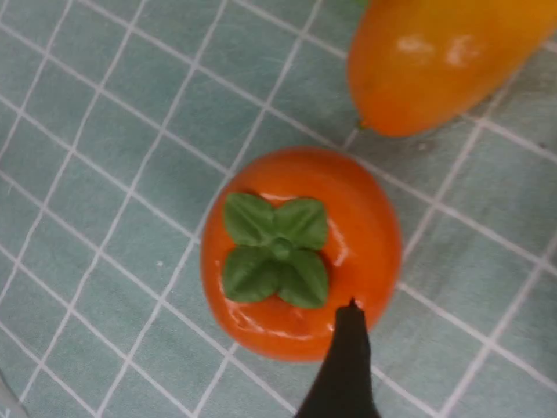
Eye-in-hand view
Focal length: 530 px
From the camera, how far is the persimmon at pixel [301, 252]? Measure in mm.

roughly 195 millimeters

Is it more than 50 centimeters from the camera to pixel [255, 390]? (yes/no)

no

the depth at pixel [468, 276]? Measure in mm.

roughly 230 millimeters

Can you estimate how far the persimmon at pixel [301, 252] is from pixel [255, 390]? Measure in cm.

roughly 10.7 centimeters

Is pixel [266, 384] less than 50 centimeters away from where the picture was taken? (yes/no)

yes

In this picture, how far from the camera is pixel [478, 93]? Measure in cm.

roughly 20.2 centimeters

